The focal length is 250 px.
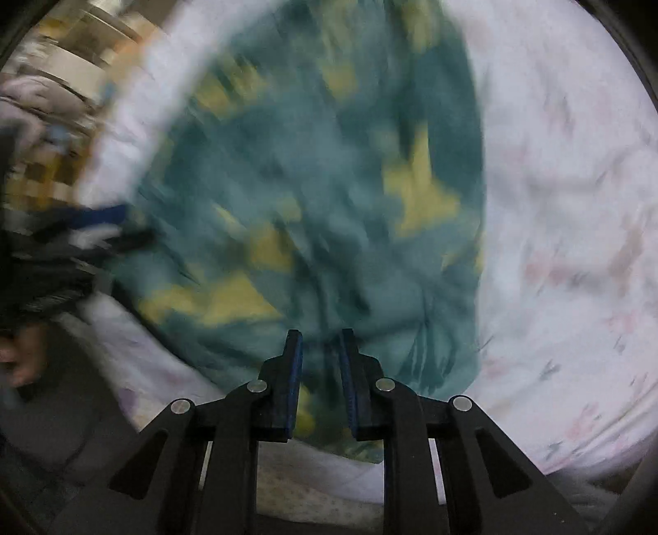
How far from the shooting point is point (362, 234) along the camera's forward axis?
5.57 inches

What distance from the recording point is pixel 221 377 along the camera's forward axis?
0.161 meters

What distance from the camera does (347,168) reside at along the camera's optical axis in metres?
0.145

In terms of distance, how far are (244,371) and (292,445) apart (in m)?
0.071

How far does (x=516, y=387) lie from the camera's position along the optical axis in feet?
0.386

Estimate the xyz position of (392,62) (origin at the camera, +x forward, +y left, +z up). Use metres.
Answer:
(0.133, -0.055, 0.157)

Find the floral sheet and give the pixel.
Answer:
(568, 231)

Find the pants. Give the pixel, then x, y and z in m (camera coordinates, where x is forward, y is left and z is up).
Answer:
(321, 231), at (0.146, -0.001, 0.025)

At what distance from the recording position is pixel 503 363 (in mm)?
122

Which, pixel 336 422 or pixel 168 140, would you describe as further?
pixel 168 140

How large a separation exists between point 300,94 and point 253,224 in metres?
0.104

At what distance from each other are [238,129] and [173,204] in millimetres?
76

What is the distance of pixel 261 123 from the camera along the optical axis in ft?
0.516

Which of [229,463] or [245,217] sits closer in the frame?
[229,463]

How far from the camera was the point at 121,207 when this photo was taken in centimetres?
16.5

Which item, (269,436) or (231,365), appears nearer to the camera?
(269,436)

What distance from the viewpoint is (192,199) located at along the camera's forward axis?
0.165 m

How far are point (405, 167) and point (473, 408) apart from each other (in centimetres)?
13.1

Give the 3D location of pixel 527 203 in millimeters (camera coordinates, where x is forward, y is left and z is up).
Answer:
(121, -138, 46)
